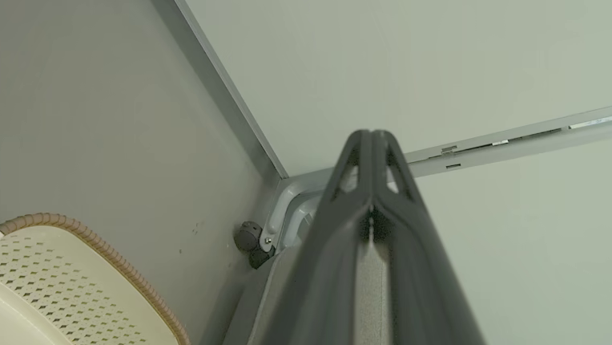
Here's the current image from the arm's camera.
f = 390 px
Prompt: Give me the range from the camera to the point at (239, 225). Report lengths in m. Number only.
Response: 0.93

Prompt: Q: distance between the point at (230, 4) and the point at (25, 192)? Report lengths in m. Number only.
Response: 0.45

Prompt: Give me the range from the camera to the point at (25, 192). Report lengths in m. Number only.
Response: 0.54

Prompt: Would you say the point at (142, 180) is behind the point at (587, 294), depth-wise, from the camera's view?
Response: no

